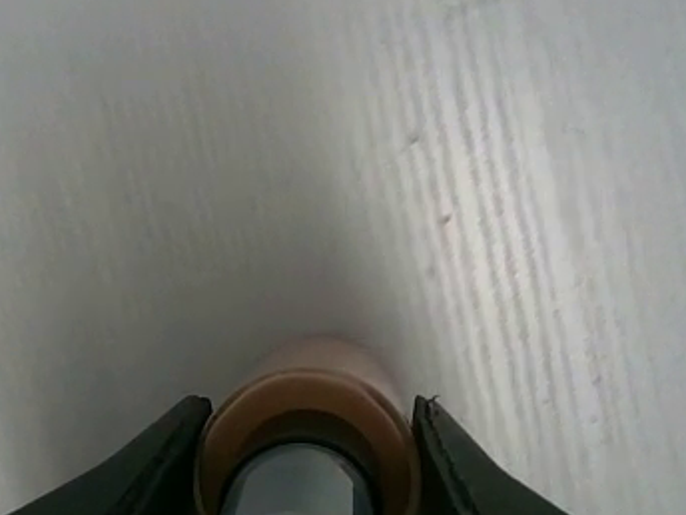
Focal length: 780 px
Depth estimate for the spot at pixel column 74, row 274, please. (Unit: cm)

17.2

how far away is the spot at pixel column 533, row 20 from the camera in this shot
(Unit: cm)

17.0

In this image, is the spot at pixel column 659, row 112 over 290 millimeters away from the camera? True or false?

false

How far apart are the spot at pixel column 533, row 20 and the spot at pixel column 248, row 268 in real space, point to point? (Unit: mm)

80

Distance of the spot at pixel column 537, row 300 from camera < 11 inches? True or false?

true

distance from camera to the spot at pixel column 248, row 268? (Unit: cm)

17.1

